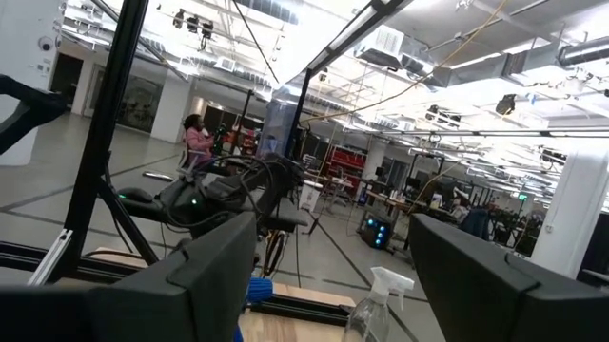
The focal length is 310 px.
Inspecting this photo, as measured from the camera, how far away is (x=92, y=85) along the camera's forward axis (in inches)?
206.31

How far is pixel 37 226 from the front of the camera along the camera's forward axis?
2.55 metres

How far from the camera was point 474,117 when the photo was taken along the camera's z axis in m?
5.45

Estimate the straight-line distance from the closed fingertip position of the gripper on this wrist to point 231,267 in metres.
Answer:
0.04

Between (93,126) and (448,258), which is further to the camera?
(93,126)

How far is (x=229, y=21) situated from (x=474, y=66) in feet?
12.58

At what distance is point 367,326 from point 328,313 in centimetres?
31.0

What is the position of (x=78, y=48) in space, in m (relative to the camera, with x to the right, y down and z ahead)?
(-3.810, -2.096, 5.172)

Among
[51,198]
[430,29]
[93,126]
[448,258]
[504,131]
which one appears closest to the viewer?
[448,258]

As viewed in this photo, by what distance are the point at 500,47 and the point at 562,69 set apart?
696 millimetres

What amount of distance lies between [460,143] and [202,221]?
5809 mm

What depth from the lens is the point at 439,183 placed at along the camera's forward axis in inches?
204.41

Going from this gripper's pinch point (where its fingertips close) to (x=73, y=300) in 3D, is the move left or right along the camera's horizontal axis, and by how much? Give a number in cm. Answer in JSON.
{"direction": "left", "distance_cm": 3.7}

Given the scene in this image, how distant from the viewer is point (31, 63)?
3456mm

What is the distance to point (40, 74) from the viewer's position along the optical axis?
3545 millimetres

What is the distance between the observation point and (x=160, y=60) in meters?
5.39

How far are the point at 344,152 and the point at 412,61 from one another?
81.09 inches

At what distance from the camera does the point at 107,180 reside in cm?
68.6

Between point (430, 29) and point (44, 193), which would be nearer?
point (44, 193)

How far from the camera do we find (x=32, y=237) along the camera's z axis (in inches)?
93.37

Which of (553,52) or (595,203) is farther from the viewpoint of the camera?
(595,203)

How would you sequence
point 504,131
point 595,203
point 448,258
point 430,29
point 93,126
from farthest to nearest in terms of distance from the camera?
point 504,131, point 595,203, point 430,29, point 93,126, point 448,258

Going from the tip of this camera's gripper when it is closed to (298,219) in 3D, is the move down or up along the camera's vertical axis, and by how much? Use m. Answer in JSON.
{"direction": "down", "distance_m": 0.177}

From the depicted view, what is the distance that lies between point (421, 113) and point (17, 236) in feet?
18.18

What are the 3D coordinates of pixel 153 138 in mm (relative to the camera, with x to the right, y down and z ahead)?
(-2693, -625, 5498)

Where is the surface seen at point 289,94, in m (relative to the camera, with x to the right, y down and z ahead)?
(-0.059, -0.305, 1.200)

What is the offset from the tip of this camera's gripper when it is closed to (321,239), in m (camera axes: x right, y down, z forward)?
(0.239, 1.011, 4.683)
